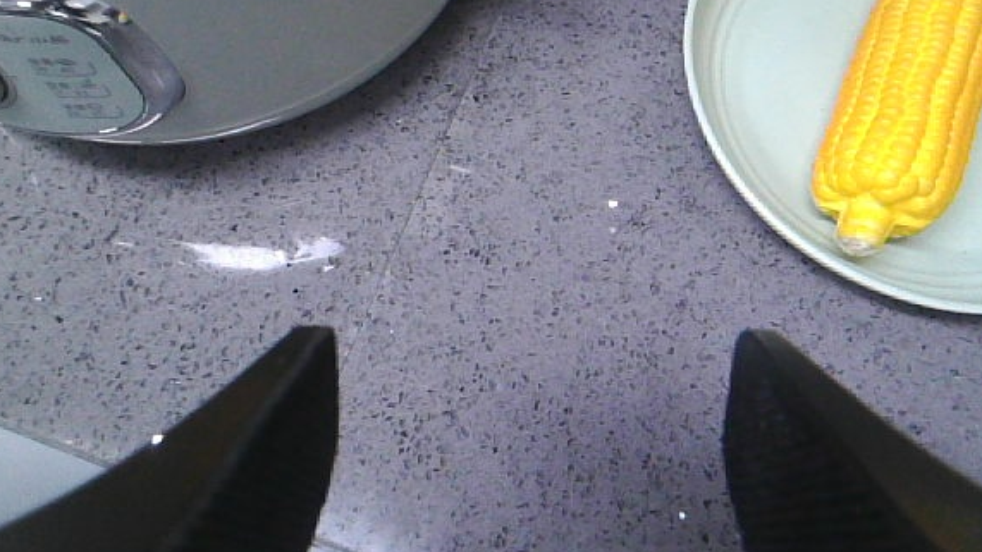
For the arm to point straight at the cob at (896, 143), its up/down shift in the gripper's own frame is 2.3 cm down.
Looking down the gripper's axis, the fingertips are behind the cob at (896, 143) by 17.5 cm.
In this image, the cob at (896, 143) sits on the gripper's right.
